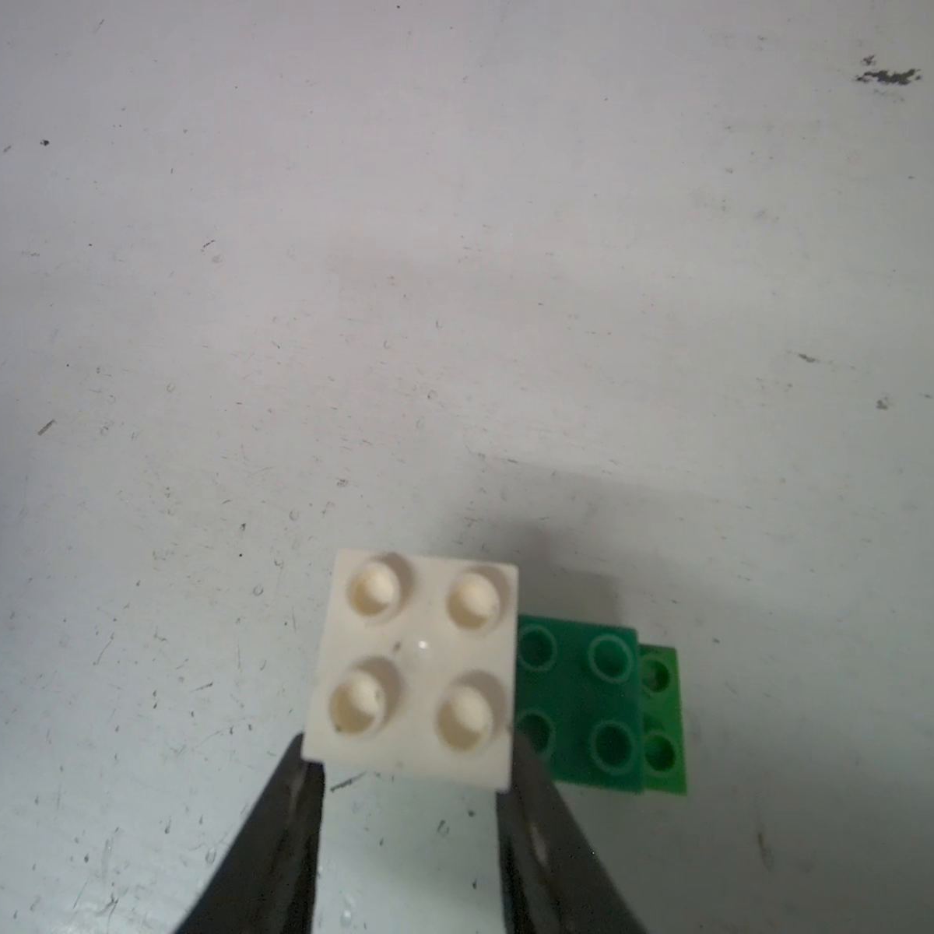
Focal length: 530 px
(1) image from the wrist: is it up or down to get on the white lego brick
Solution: up
